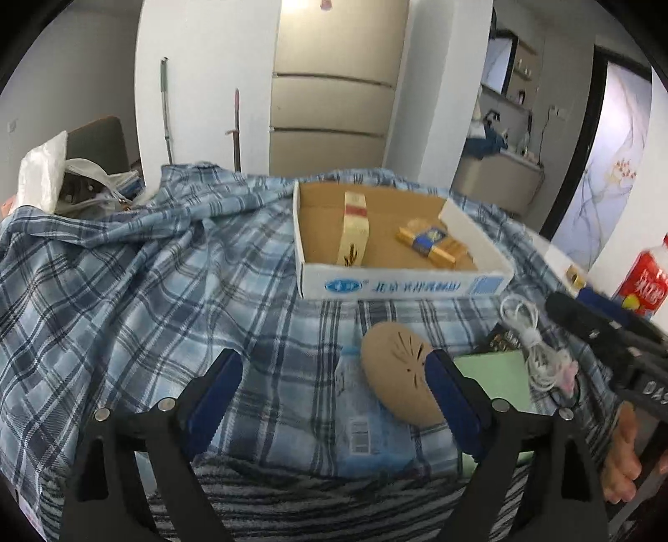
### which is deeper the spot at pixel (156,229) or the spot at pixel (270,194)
The spot at pixel (270,194).

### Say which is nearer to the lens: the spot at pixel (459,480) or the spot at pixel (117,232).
The spot at pixel (459,480).

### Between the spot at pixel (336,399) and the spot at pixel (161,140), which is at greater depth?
The spot at pixel (161,140).

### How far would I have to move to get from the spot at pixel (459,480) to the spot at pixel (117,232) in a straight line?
Around 367 mm.

